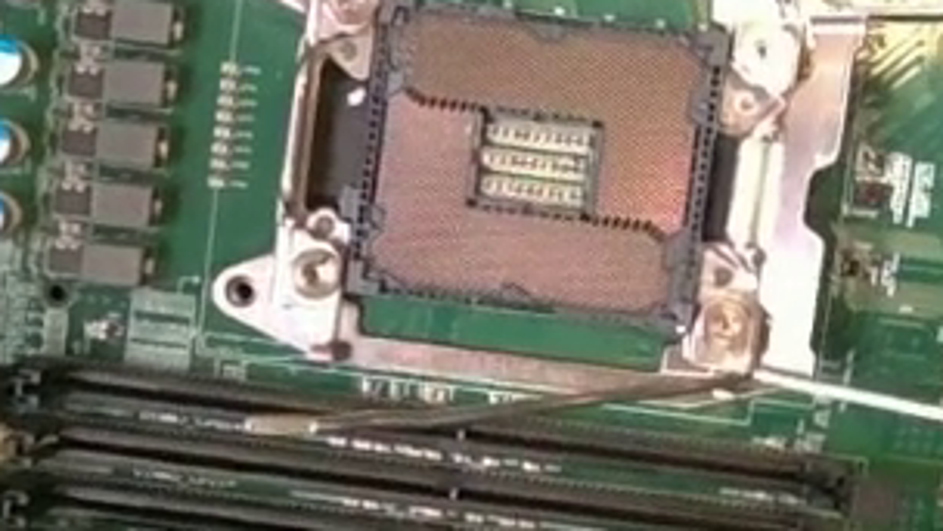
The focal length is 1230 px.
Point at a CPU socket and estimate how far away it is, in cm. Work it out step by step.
Pixel: (491, 156)
Edge pixels: (290, 133), (804, 196)
Size in the image = sqrt((804 - 290)^2 + (196 - 133)^2) = 518 px
True size: about 8.6 cm
Distance = focal length * true size / size in the image = 1230 * 8.6 / 518 = 20.4 cm
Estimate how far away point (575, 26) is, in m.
0.209
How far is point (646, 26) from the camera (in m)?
0.208
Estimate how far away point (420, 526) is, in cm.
21.3
